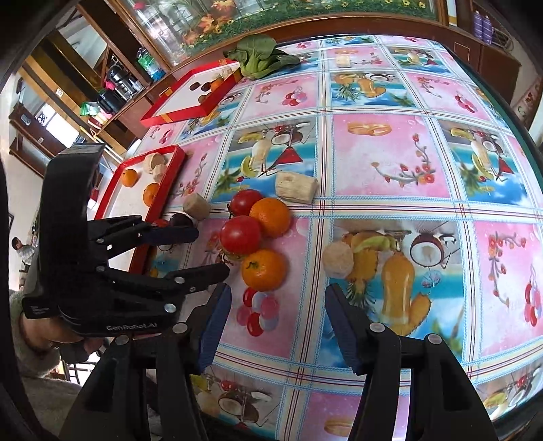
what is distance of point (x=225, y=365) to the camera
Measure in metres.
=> 0.159 metres or so.
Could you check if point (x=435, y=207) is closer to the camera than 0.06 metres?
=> nope
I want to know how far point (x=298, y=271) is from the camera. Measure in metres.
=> Approximately 0.177 metres.
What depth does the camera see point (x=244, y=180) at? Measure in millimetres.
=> Estimated at 240 millimetres.
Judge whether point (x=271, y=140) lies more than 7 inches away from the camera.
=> yep
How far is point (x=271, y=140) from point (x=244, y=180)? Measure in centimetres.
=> About 6.7 centimetres, straight-line.
